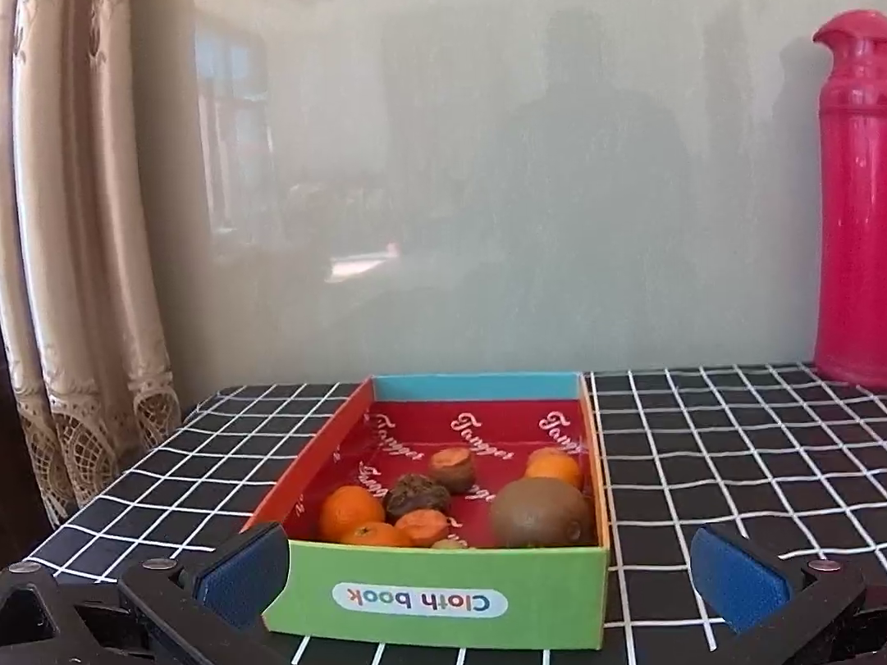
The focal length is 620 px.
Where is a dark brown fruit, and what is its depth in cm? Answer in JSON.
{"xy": [535, 510], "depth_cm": 30.3}
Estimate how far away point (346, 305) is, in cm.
68.1
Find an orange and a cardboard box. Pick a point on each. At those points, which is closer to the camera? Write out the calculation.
Orange: at (349, 507), depth ≈ 32.8 cm
Cardboard box: at (490, 599), depth ≈ 24.8 cm
Comparison: 24.8 < 32.8
Closer: cardboard box
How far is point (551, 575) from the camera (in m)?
0.24
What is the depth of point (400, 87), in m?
0.60
